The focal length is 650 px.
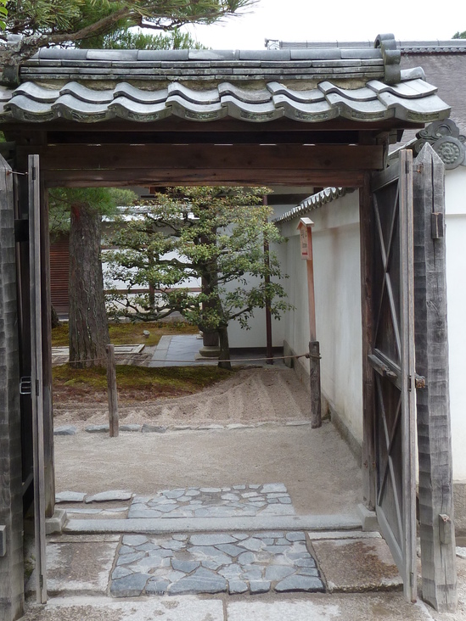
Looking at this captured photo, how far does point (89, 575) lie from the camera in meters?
4.41

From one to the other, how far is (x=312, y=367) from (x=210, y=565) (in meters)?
3.84

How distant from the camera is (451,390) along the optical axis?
195 inches

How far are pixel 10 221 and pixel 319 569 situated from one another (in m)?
3.02

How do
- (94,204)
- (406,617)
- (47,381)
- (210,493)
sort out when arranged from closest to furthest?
1. (406,617)
2. (47,381)
3. (210,493)
4. (94,204)

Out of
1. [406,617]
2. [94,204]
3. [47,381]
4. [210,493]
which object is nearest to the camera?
[406,617]

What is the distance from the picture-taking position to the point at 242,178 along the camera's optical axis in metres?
4.85

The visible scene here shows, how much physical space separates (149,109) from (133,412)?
621 cm

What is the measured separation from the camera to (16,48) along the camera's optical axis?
3.93 meters

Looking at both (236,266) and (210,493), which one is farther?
(236,266)

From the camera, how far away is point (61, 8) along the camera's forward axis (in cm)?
561

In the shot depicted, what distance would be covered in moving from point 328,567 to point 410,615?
0.66 m

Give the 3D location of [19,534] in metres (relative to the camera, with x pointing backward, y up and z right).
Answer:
(-3.95, -1.34, -1.29)

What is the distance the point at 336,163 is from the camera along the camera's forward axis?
478 centimetres

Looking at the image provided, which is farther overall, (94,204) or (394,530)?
(94,204)

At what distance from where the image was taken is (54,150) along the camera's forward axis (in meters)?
4.45

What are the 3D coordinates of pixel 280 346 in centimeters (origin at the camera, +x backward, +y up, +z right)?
(-1339, -72, 96)

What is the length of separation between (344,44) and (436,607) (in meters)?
15.3

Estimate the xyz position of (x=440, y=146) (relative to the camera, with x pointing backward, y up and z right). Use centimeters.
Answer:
(-451, 114, 143)

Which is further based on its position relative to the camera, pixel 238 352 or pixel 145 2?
pixel 238 352

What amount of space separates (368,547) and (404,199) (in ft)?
8.26

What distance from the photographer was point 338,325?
7.48m

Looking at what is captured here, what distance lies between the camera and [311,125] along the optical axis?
4.18 m
